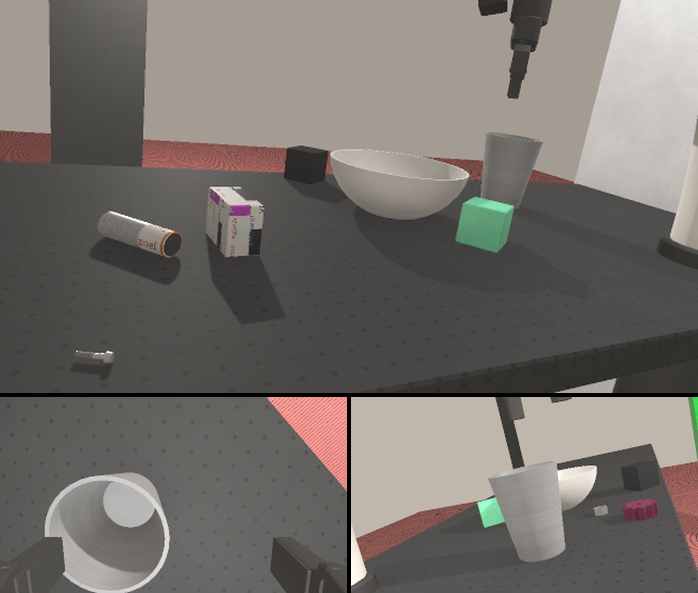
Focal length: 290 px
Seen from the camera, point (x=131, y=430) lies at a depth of 0.28 meters.
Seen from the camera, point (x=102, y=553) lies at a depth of 0.24 meters.
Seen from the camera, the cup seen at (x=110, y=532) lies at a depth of 0.27 meters.
